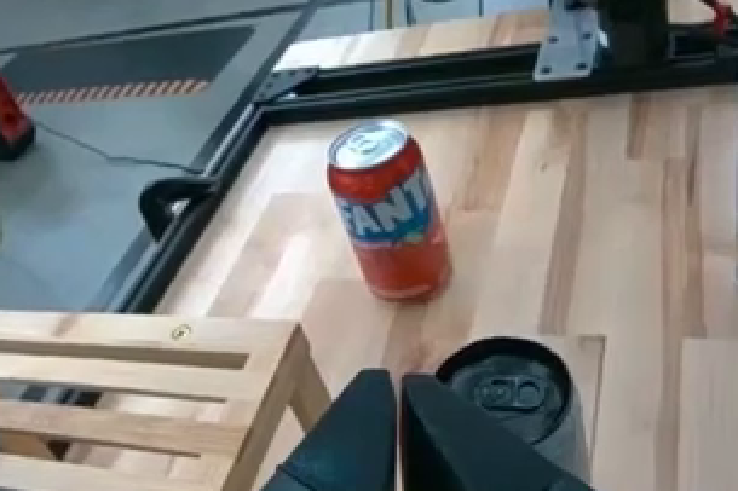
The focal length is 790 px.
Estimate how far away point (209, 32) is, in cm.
334.8
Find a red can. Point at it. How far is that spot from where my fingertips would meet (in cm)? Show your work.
Where the fingertips would meet: at (396, 405), depth ≈ 11.0 cm
Red can: at (378, 177), depth ≈ 50.0 cm
Ahead = object depth − fingertip depth = 50.0 − 11.0 = 39.0 cm
Right of the fingertips ≈ 2.5 cm
Down from the fingertips ≈ -7.7 cm
Straight-line distance = √(ahead² + right² + down²) = √(39.0² + 2.5² + (-7.7)²) = 39.8 cm
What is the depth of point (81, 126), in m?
3.039
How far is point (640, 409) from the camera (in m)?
0.448
